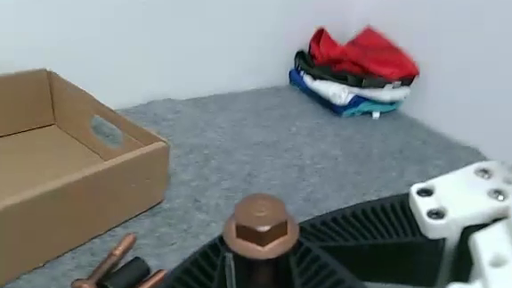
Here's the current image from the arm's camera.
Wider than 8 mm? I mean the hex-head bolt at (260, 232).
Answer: yes
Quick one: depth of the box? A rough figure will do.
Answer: 292 mm
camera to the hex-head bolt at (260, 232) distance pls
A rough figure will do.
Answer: 114 mm
